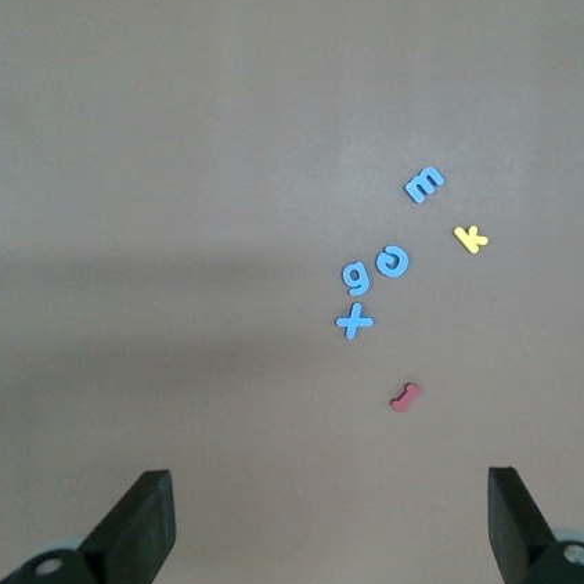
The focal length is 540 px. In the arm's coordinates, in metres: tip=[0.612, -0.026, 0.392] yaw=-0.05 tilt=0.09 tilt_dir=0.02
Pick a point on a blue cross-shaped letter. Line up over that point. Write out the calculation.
Blue cross-shaped letter: pixel (353, 321)
Where the gripper would land: (318, 298)
Offset right in the image ≈ 0.036 m
Offset up in the image ≈ -0.025 m
Image right, in the arm's axes = (cos(yaw), sin(yaw)) = (cos(-0.05), sin(-0.05)) = (0.999, -0.050)
Image up, in the arm's axes = (-sin(yaw), cos(yaw)) = (0.050, 0.999)
Move = offset right × image right + offset up × image up = 0.036 × (0.999, -0.050) + (-0.025) × (0.050, 0.999) = (0.035, -0.027) m
Target = tip + move = (0.612, -0.026) + (0.035, -0.027) = (0.647, -0.053) m
Length of the move = √(0.035² + (-0.027)²) = 0.044 m
Already lined up (within 0.02 m)? 0.044 ≥ 0.02, so no
